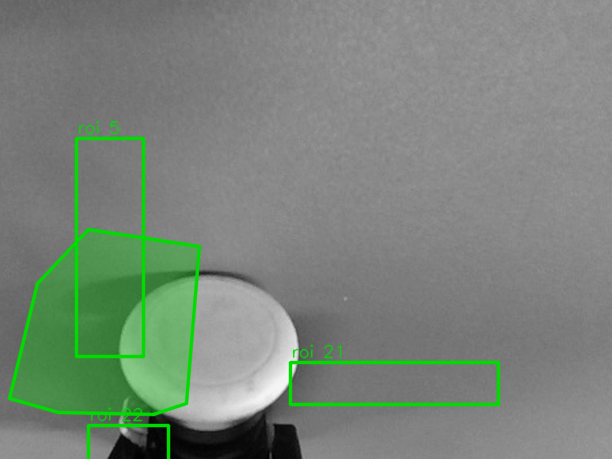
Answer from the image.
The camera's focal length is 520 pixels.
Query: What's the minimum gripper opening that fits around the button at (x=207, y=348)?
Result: 39mm
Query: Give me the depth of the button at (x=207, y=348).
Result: 112mm
